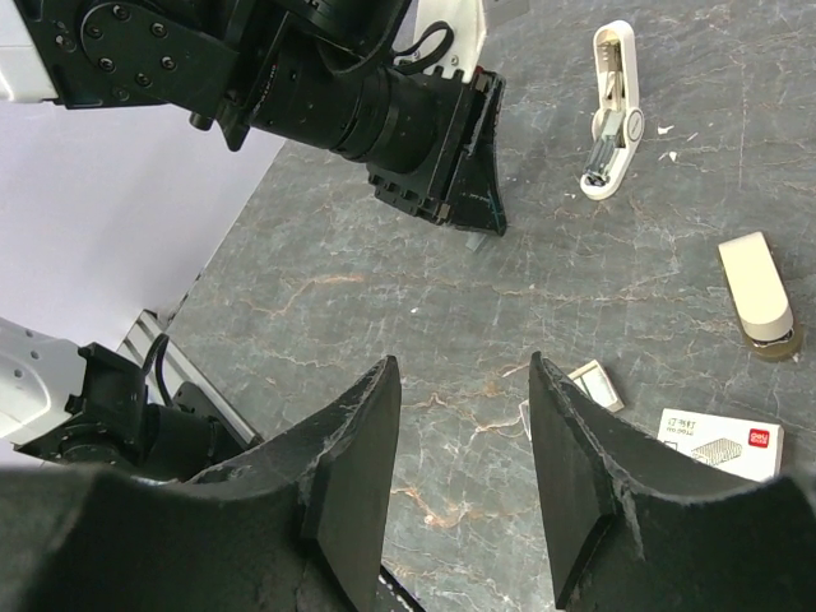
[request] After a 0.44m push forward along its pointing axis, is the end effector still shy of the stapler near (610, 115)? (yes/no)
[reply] no
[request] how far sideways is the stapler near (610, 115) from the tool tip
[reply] Approximately 0.099m to the right.
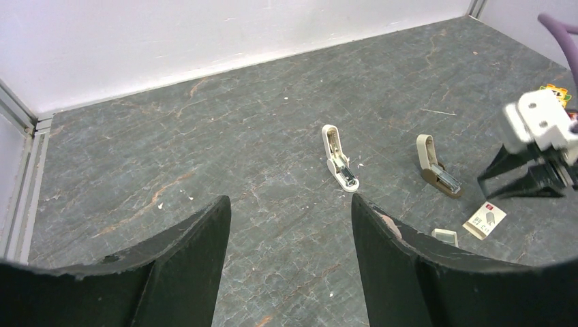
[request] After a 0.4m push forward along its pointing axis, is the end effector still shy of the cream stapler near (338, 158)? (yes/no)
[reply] no
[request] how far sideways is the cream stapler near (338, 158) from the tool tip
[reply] Approximately 0.076m to the right.
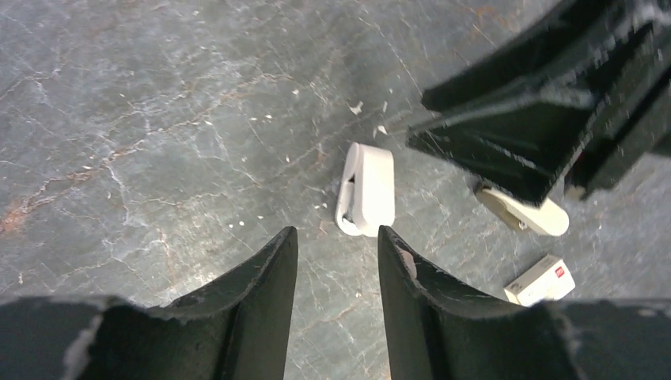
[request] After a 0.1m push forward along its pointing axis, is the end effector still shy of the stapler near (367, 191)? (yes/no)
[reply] no
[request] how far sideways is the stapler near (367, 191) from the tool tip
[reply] Approximately 0.020m to the right.
